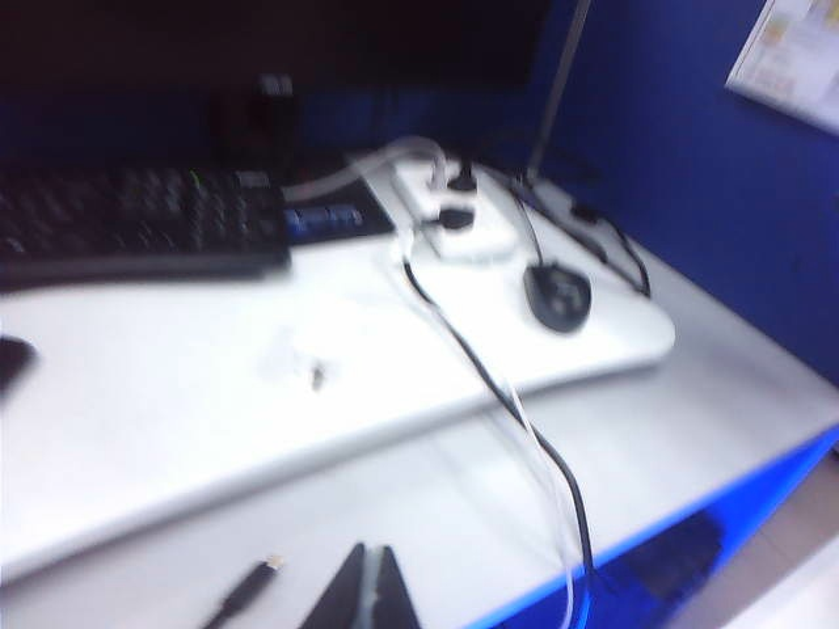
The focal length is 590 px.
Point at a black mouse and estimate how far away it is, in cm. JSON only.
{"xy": [557, 291], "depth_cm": 56.9}
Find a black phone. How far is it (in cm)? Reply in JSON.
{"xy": [16, 353], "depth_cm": 41.4}
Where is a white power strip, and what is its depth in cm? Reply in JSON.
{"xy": [490, 239], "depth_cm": 63.5}
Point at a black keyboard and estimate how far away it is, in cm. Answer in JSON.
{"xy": [76, 226], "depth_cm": 50.9}
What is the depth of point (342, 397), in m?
0.46
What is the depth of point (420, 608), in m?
0.39
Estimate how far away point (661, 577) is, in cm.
77.1
